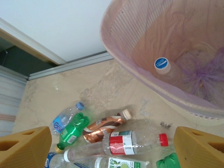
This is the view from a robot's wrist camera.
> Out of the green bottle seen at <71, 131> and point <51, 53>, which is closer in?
the green bottle seen at <71, 131>
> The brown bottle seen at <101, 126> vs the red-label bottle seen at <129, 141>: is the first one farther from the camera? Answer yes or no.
yes
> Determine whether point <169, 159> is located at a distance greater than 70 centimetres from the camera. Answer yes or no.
no
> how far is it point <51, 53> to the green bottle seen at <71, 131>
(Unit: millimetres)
475 millimetres
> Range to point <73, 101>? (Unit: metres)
0.602 metres
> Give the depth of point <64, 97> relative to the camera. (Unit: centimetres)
63.9 centimetres
